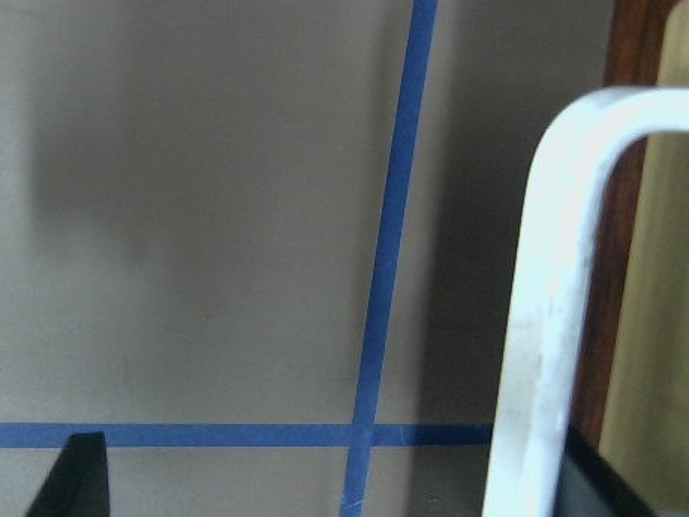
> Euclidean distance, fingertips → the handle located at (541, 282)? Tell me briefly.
Straight-line range from the fingertips to the handle located at (541, 282): 65 mm.
